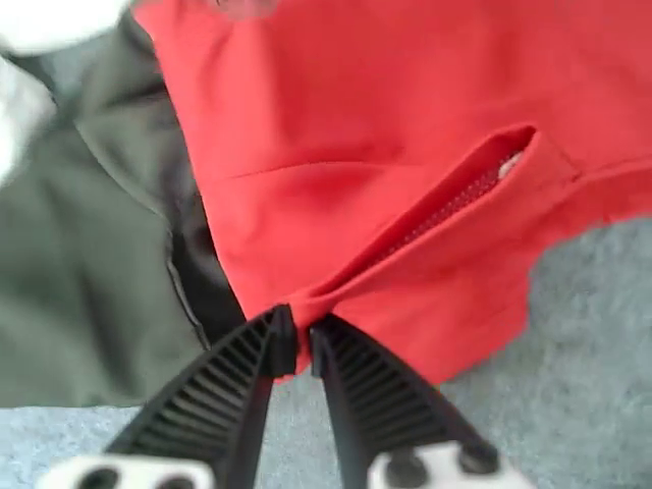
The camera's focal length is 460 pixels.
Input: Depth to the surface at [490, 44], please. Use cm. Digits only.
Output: 20.1
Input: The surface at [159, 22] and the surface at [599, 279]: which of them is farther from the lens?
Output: surface at [599, 279]
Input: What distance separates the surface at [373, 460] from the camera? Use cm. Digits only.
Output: 7.8
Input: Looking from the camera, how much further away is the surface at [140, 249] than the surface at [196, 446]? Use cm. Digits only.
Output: 10.9
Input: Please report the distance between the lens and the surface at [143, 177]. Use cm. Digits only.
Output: 18.3
